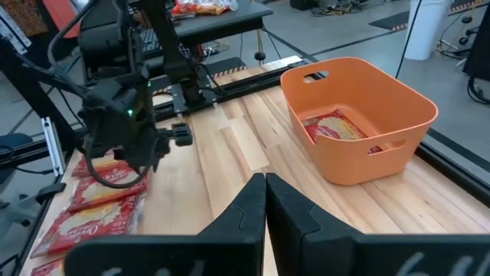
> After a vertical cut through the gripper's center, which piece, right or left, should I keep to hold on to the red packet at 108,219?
left
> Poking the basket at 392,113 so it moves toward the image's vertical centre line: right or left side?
right
